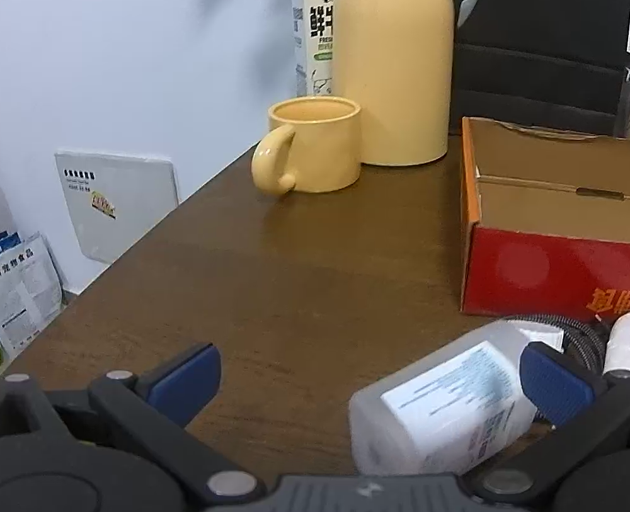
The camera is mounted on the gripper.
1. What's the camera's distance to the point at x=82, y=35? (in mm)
870 millimeters from the camera.
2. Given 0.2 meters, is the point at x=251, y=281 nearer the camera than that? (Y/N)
N.
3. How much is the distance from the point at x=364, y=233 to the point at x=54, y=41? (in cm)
Close to 96.7 centimeters.
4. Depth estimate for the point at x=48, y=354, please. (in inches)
Depth: 11.3 inches.
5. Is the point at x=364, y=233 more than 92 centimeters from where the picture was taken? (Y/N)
N.
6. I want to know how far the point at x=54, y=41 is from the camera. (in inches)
Somewhere near 35.7 inches.
